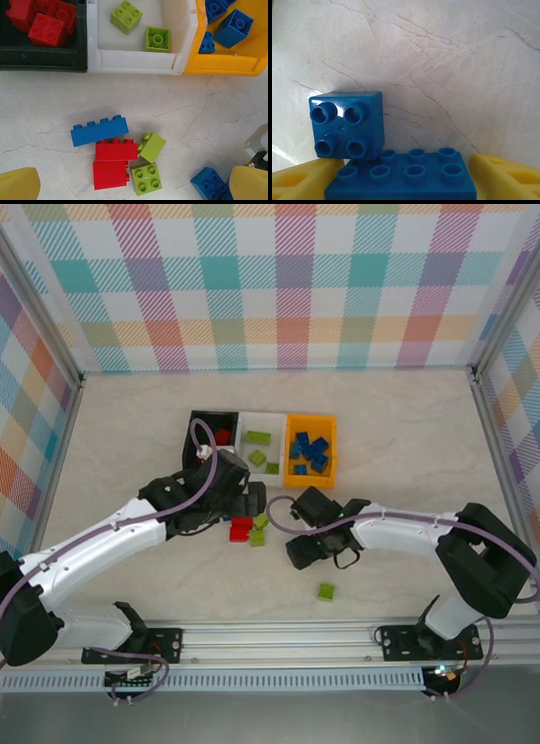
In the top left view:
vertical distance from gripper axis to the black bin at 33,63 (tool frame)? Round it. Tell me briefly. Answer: 0.02 m up in the tool frame.
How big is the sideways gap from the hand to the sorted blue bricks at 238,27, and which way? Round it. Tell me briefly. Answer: Maybe 0.15 m right.
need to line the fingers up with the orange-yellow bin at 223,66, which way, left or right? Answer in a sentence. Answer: I'd say right.
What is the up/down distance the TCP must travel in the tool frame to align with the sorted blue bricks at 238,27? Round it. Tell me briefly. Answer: Estimate: 0.05 m up.
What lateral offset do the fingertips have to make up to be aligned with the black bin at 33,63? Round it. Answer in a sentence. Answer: My estimate is 0.11 m left.
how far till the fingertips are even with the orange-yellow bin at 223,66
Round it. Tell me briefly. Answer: Close to 0.18 m.
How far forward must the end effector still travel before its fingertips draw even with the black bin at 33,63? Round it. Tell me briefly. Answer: Approx. 0.14 m.
